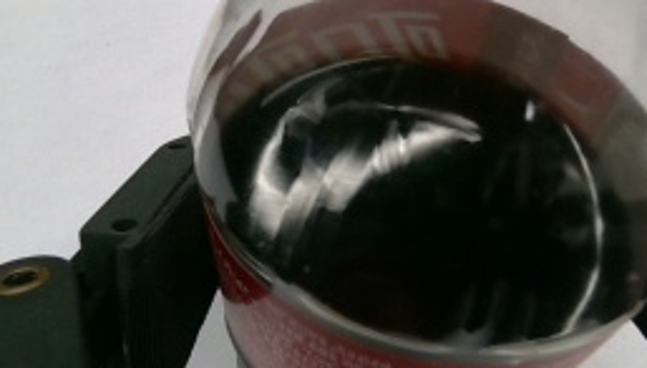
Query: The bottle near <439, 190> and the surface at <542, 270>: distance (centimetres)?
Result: 1.5
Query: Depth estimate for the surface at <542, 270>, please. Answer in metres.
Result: 0.063
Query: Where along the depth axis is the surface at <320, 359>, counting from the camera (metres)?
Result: 0.070
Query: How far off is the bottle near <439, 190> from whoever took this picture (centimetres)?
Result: 6.5
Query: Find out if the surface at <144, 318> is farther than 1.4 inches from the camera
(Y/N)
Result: Y.
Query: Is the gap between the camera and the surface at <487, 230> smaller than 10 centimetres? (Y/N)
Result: Y.
